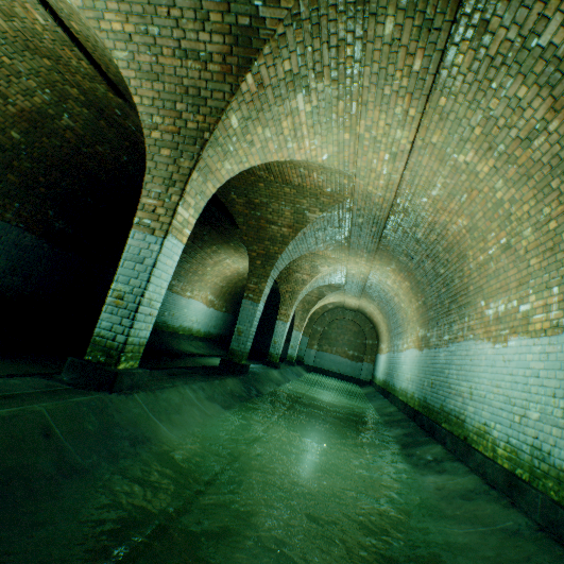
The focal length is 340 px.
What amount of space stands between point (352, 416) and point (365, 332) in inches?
532

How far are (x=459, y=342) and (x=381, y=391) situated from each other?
943cm

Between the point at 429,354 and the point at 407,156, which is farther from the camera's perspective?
the point at 429,354

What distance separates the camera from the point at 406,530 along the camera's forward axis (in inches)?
123

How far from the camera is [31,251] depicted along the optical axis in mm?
8163

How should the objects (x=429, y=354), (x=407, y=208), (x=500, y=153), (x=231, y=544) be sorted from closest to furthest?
(x=231, y=544), (x=500, y=153), (x=407, y=208), (x=429, y=354)

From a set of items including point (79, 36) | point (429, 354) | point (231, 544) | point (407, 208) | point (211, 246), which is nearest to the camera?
point (231, 544)

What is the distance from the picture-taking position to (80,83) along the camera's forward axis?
587 cm

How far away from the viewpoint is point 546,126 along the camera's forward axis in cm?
327

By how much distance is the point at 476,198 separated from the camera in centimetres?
496

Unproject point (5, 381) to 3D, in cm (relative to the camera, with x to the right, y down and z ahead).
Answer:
(-250, 90, 330)

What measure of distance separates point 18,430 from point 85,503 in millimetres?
727

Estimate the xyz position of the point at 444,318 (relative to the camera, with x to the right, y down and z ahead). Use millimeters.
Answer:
(3820, 831, 7766)

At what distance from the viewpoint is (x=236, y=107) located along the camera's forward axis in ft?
13.4

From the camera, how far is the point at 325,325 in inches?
916

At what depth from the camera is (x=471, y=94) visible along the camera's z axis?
3.72 m

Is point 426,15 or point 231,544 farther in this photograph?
point 426,15

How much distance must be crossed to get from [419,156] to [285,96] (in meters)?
2.38

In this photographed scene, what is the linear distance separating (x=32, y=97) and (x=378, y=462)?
8.56 meters

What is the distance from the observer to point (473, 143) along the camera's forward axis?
428cm

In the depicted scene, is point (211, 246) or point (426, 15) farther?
point (211, 246)

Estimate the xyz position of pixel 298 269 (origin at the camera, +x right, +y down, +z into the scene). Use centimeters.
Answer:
(71, -53, 1334)

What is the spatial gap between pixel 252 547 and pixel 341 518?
117 centimetres
